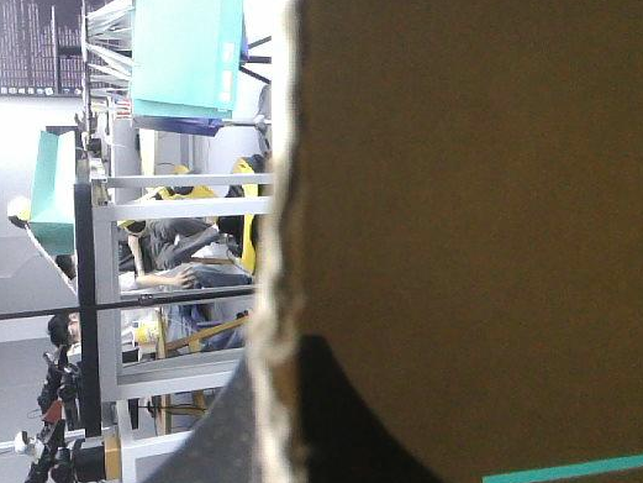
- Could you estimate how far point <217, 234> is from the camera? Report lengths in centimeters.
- 337 centimetres.
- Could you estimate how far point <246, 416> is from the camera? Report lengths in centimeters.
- 9 centimetres.
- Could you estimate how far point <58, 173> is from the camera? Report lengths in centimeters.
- 173 centimetres.
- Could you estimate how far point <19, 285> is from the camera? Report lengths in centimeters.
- 396 centimetres.
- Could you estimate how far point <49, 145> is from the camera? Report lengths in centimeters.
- 176 centimetres.
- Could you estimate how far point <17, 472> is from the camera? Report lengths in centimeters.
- 322 centimetres.
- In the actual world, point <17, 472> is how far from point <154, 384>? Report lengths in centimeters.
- 211 centimetres.
